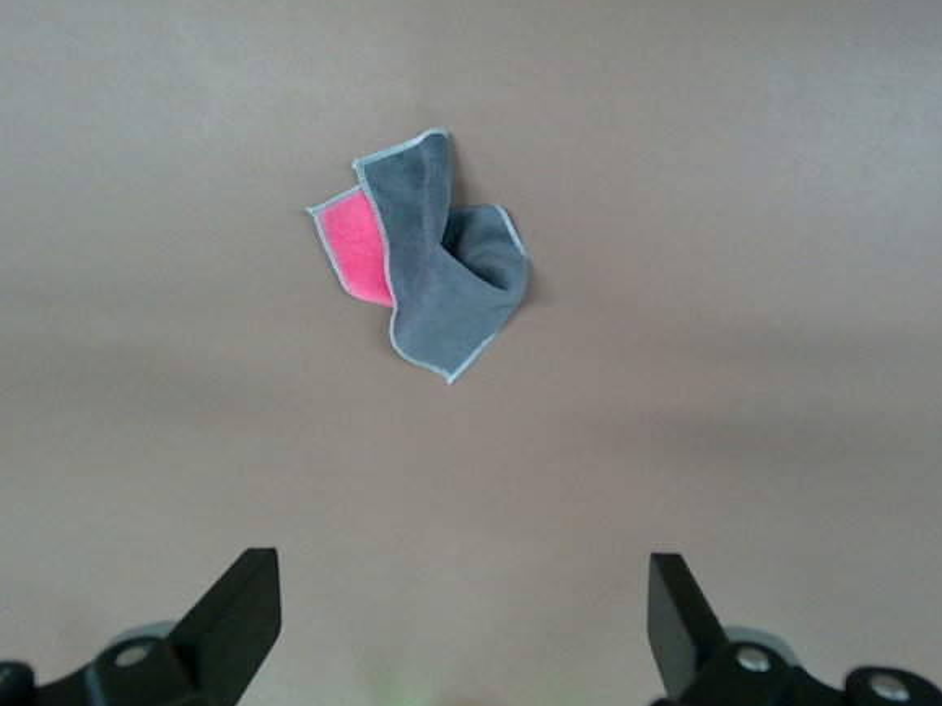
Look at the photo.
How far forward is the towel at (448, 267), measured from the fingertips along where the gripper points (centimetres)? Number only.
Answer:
38.3
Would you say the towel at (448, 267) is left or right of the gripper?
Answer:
left
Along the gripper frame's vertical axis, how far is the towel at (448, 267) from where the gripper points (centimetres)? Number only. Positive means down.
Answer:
-7.4
